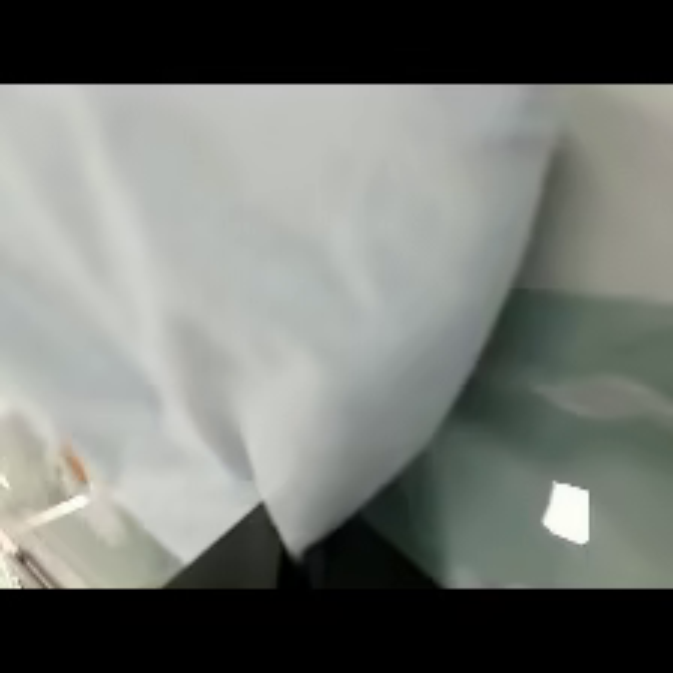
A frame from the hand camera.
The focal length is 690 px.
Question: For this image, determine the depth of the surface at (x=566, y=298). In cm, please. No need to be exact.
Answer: About 13 cm.

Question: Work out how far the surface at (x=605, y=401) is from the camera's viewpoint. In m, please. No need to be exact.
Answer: About 0.14 m.

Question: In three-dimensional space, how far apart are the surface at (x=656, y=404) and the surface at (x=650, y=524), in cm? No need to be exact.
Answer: About 3 cm.

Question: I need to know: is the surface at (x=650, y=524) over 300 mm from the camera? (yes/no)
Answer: No.

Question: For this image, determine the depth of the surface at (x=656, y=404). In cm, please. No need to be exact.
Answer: About 13 cm.

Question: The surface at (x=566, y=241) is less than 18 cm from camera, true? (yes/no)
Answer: Yes.

